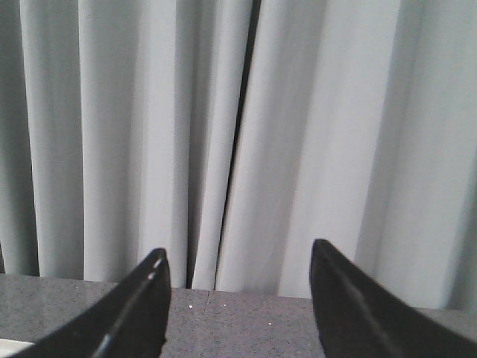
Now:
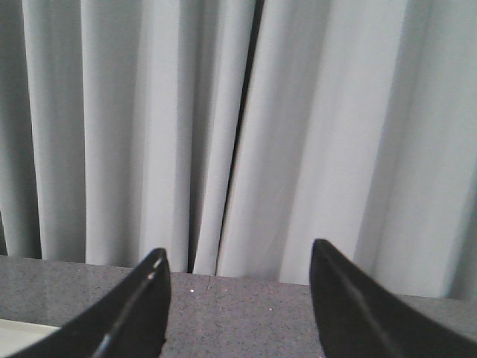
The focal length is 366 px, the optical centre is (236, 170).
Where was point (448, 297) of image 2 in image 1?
[447, 307]
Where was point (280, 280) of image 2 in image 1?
[279, 294]
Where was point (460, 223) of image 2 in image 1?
[457, 232]
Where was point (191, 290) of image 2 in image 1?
[190, 306]
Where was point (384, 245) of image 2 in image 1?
[383, 256]
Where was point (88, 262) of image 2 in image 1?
[86, 279]
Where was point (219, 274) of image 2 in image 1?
[218, 289]
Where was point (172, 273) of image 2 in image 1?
[171, 288]
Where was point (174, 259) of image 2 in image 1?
[173, 274]
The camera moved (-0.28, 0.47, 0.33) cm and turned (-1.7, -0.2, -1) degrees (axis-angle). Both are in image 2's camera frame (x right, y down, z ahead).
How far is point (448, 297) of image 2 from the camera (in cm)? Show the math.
In image 1: (447, 307)
Lens distortion: small
Without the rotation = (447, 307) rotated by (1.7, 0.2, 1) degrees = (444, 299)
Shift in x = 444 − 448 = -4 px, too small to triangulate
Estimated depth ≈ 66.4 cm
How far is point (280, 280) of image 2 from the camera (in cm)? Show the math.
In image 1: (279, 294)
Lens distortion: small
Without the rotation = (279, 294) rotated by (1.7, 0.2, 1) degrees = (278, 283)
Shift in y = 283 − 280 = 3 px, too small to triangulate
Estimated depth ≈ 72.0 cm
